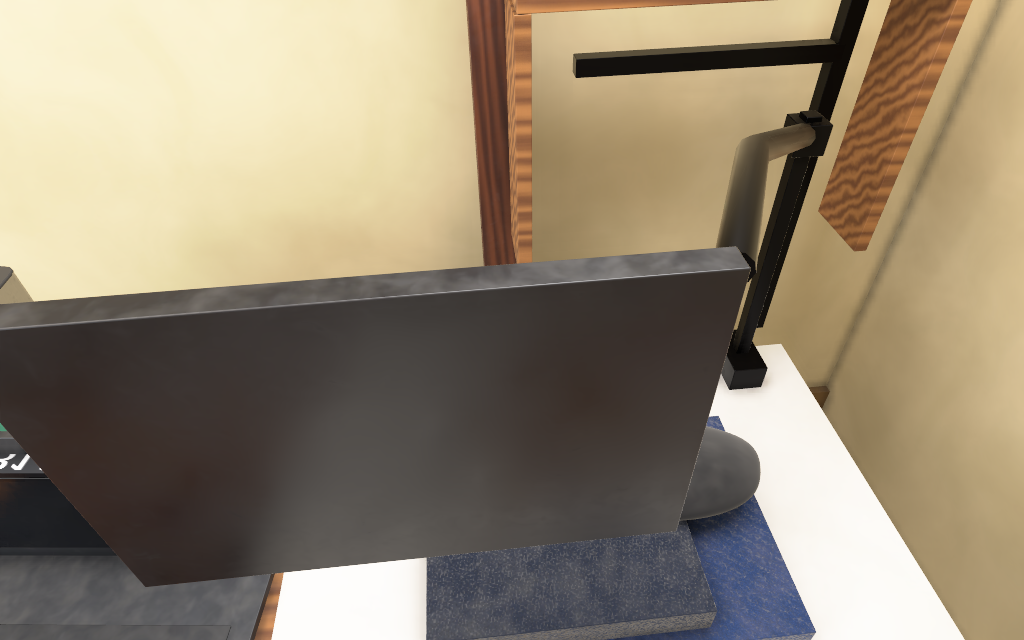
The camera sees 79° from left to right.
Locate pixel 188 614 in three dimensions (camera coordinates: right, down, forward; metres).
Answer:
(-0.574, 0.523, 1.101)

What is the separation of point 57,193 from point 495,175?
111.4cm

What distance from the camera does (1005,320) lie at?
1.541 m

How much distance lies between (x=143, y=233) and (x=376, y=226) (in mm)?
614

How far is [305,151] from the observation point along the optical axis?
1.554 metres

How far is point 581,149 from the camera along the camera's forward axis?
5.330 feet

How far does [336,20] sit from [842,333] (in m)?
1.892

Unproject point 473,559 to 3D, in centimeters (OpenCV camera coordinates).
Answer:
(-6.4, 39.8, 103.2)

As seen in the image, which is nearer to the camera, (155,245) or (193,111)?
(193,111)

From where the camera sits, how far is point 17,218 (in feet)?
5.234

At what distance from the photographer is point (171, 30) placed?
134.5 cm

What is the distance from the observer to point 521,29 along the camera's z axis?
1.045 m

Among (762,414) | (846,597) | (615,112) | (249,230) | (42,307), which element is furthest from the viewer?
(249,230)

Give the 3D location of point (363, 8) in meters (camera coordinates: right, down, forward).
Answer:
(-0.324, -0.680, 1.354)

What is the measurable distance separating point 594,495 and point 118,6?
54.78 inches

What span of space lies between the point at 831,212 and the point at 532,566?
111.5 cm

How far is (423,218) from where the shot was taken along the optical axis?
171.4 cm

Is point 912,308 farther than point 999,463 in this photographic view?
Yes

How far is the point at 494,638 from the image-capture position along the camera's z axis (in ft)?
3.092

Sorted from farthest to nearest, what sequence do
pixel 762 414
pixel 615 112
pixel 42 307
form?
pixel 615 112
pixel 762 414
pixel 42 307

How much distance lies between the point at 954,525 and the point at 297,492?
6.216 ft

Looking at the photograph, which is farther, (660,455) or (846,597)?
(846,597)

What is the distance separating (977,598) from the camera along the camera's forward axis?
1.707m
